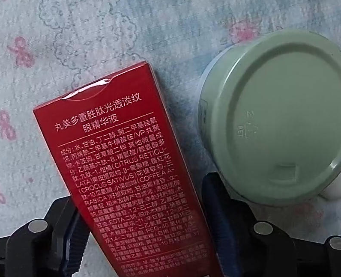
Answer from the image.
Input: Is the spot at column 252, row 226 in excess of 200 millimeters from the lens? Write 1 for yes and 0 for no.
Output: 0
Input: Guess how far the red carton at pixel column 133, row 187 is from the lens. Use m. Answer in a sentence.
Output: The red carton at pixel column 133, row 187 appears at a camera distance of 0.089 meters.
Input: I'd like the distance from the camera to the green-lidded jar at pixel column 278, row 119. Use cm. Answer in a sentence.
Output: The estimated depth of the green-lidded jar at pixel column 278, row 119 from the camera is 9.0 centimeters.
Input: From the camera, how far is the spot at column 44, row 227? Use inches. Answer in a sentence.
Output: The distance from the camera to the spot at column 44, row 227 is 3.1 inches.
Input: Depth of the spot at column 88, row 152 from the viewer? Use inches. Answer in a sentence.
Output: The spot at column 88, row 152 has a depth from the camera of 3.4 inches.
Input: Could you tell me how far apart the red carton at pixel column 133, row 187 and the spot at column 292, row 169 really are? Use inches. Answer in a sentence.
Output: A string stretched from the red carton at pixel column 133, row 187 to the spot at column 292, row 169 would measure 2.4 inches.
